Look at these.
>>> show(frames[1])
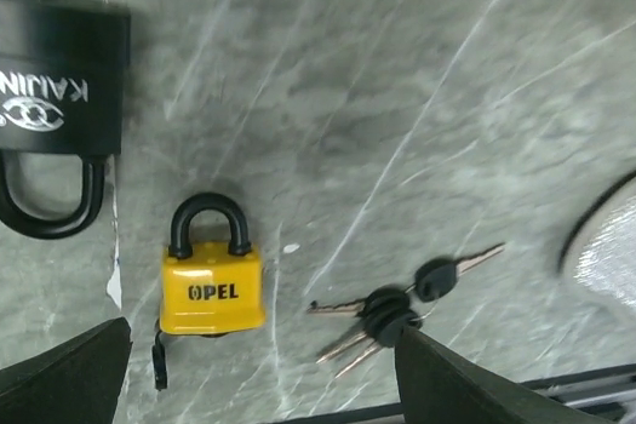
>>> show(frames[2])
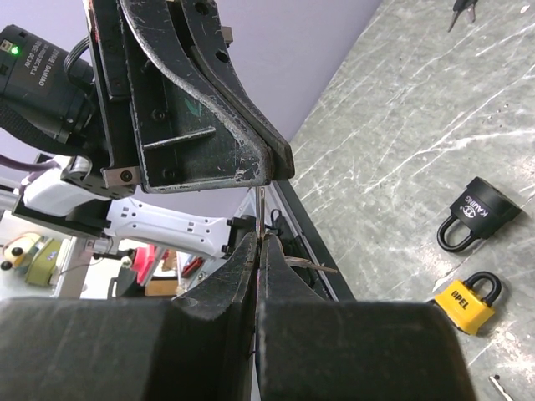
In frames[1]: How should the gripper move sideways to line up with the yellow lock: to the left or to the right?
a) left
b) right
a
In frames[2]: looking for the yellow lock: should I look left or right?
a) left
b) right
b
